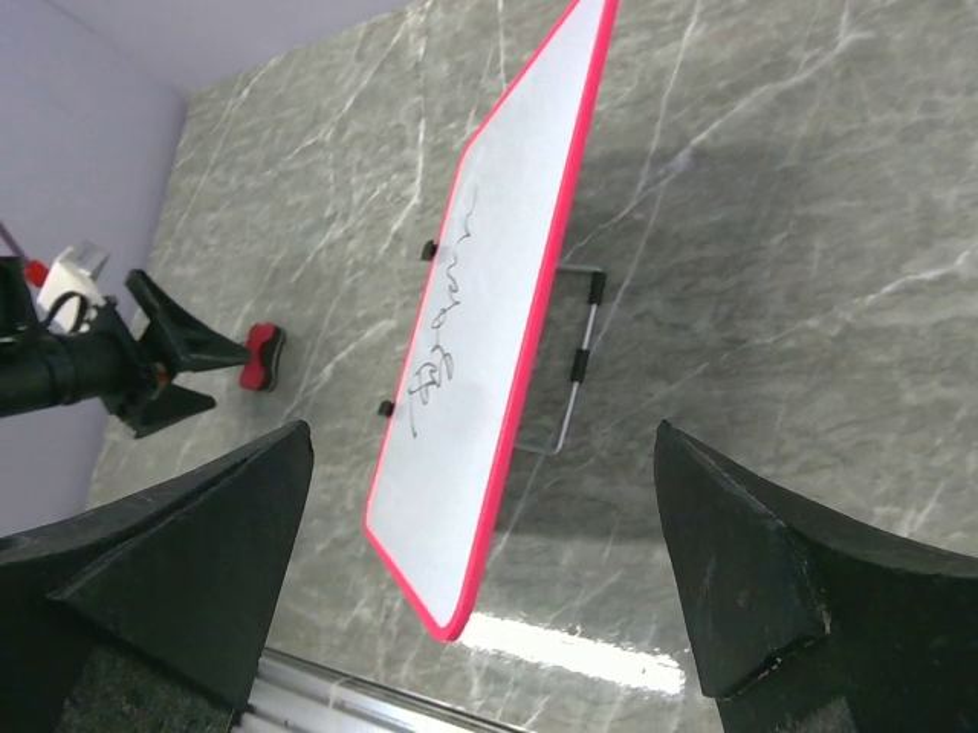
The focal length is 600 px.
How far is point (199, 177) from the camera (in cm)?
82.5
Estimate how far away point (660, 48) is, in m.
0.506
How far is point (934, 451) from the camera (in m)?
0.344
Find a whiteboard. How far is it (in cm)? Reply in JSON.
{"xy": [443, 464], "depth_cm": 32.7}
